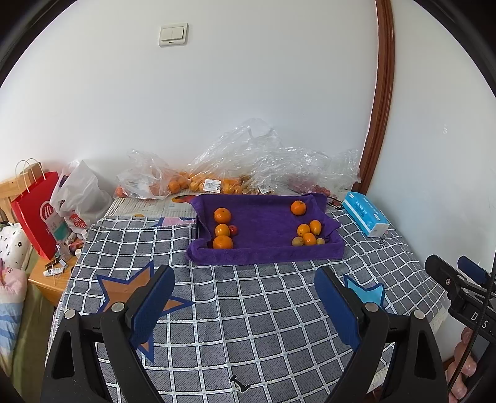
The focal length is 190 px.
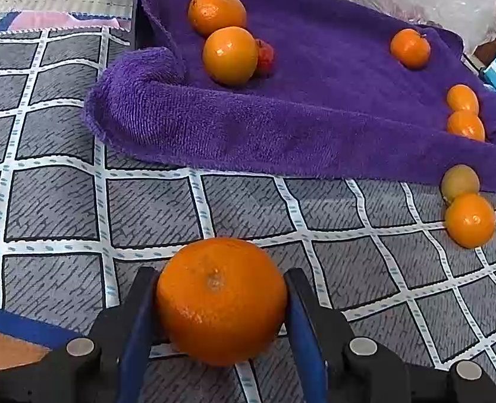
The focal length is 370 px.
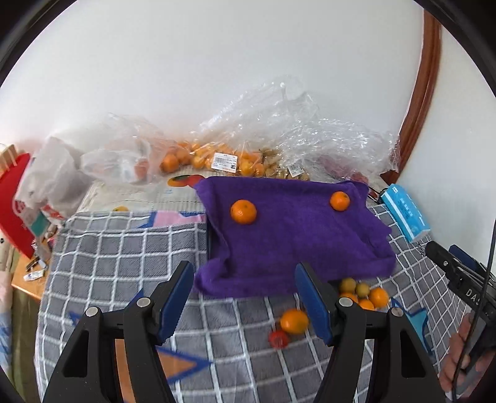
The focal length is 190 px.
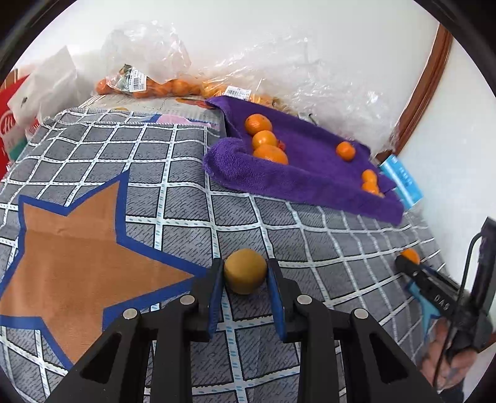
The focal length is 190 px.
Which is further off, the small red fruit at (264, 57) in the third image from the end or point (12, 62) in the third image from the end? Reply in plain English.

I'd go with the small red fruit at (264, 57) in the third image from the end.

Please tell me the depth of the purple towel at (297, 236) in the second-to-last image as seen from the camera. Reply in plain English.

Estimated at 0.314 m.

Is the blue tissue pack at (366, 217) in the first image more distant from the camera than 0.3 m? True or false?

True

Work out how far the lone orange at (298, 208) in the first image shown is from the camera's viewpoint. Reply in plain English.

0.509 m or so.

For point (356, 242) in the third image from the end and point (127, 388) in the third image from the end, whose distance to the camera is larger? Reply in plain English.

I'd go with point (356, 242) in the third image from the end.

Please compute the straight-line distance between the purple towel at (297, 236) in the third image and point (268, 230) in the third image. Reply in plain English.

approx 0.053 m

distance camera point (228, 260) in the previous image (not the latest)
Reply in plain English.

0.258 m, roughly.

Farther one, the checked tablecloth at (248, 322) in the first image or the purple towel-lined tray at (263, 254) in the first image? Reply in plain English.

The purple towel-lined tray, it's more distant.

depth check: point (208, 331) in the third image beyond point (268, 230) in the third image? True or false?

False

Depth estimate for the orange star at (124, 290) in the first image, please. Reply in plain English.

Approximately 0.275 m.

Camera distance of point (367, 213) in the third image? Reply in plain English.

Maybe 0.344 m.

